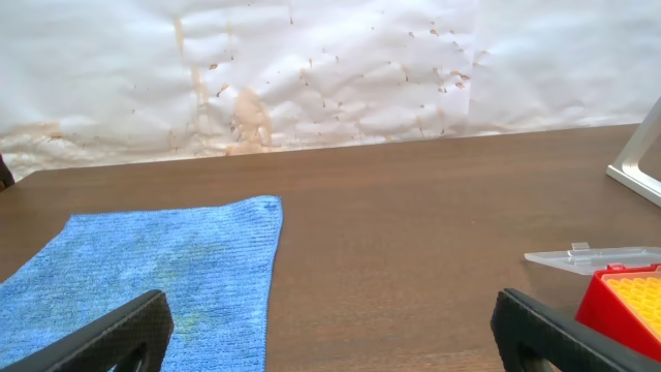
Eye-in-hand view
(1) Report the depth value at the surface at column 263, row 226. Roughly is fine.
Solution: It's about 41 centimeters away.
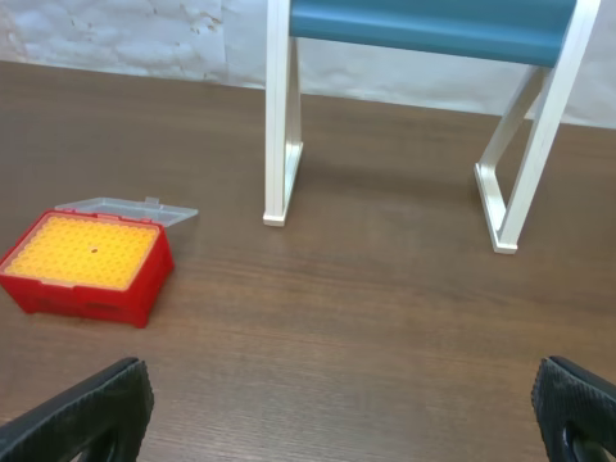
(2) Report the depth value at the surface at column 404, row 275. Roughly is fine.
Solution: It's about 47 centimeters away.
